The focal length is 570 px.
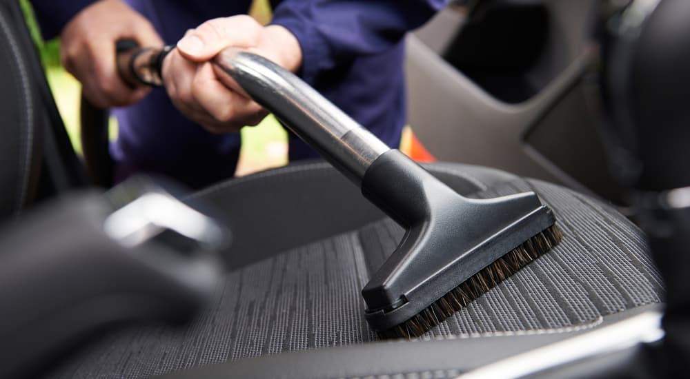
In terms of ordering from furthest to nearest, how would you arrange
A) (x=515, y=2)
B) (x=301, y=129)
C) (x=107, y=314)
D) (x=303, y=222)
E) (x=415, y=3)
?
(x=515, y=2) > (x=415, y=3) > (x=303, y=222) > (x=301, y=129) > (x=107, y=314)

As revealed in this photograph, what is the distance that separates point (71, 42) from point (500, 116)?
2.57 ft

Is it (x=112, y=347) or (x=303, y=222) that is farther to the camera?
(x=303, y=222)

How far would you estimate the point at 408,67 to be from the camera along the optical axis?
1462mm

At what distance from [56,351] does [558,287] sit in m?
0.30

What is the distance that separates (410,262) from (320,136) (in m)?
0.15

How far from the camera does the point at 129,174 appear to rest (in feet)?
3.53

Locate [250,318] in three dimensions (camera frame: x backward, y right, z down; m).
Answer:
(-0.48, -0.08, 0.11)

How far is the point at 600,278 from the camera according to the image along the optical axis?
369 mm

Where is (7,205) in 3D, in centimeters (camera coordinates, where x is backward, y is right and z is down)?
(-56, -33, 2)

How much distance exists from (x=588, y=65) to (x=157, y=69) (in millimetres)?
470

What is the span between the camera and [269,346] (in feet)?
1.36

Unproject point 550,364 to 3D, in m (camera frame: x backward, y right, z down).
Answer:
(-0.26, 0.09, 0.08)

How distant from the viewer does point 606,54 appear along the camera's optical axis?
1.15 ft

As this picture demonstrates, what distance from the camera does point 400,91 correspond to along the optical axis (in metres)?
1.03

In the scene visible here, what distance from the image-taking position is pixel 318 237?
0.63 metres

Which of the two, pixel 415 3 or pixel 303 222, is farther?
pixel 415 3

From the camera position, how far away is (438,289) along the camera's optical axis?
385 millimetres

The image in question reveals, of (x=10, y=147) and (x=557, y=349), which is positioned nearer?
(x=557, y=349)

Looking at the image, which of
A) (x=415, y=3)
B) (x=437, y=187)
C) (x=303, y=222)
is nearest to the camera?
(x=437, y=187)

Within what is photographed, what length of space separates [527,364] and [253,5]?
0.58m

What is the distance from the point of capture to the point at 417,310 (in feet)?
1.24

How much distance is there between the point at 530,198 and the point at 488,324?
124mm
